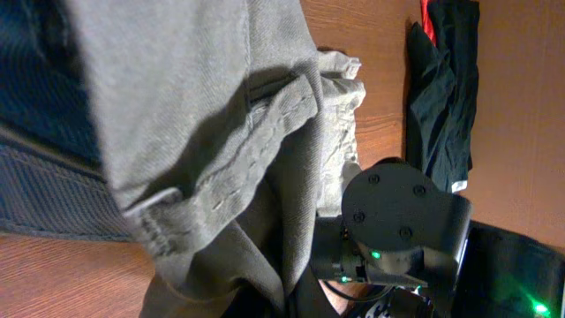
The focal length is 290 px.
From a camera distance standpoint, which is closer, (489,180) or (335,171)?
(335,171)

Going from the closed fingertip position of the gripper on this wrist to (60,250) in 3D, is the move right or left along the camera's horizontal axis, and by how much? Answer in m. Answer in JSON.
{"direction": "left", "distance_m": 0.175}

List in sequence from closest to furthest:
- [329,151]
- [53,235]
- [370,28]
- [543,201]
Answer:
1. [53,235]
2. [329,151]
3. [370,28]
4. [543,201]

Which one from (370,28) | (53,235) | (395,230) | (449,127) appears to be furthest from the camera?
(449,127)

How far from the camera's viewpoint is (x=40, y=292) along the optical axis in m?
0.217

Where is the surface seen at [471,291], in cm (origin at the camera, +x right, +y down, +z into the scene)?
(12.6, 8.8, 18.9)

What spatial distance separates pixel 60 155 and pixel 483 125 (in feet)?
3.195

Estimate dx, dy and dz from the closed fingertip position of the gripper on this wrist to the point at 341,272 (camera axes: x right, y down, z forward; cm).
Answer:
(4.9, 6.0, 14.3)

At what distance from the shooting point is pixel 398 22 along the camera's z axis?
562 millimetres

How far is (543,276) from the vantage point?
178 millimetres

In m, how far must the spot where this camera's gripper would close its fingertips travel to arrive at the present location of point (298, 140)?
0.049

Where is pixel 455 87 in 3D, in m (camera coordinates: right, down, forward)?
(0.430, -0.179, 0.709)

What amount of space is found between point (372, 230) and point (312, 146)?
0.248 feet

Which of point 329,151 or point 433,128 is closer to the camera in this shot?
point 329,151

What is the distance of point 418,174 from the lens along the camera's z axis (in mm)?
172

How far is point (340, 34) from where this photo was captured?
43.9cm

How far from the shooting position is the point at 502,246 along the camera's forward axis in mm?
192

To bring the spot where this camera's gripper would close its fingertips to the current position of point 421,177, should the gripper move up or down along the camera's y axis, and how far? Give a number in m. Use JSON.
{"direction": "up", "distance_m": 0.023}

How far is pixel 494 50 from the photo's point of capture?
0.784m

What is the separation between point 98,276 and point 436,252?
26.1 cm

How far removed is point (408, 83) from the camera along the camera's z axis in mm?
609

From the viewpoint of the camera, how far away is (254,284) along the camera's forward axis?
67 millimetres

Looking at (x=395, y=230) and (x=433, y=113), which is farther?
(x=433, y=113)

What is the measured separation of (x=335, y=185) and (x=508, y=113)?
2.161ft

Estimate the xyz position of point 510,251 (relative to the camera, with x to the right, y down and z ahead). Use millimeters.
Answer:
(151, 61, 188)

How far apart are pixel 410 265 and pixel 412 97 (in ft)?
1.708

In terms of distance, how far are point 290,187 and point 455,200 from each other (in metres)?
0.101
